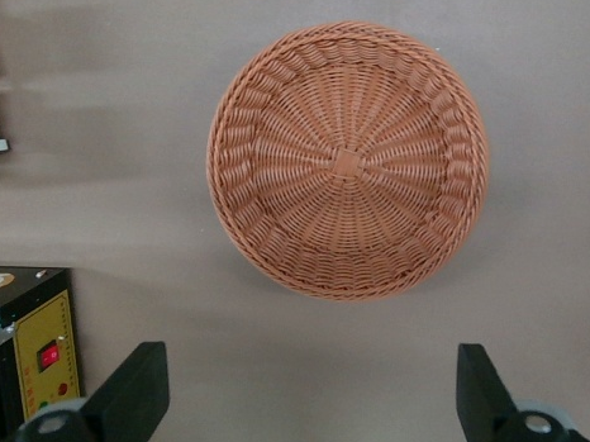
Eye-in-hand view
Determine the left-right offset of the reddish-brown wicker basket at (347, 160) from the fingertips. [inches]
0.3 inches to the right.

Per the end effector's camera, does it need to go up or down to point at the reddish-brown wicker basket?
Up.

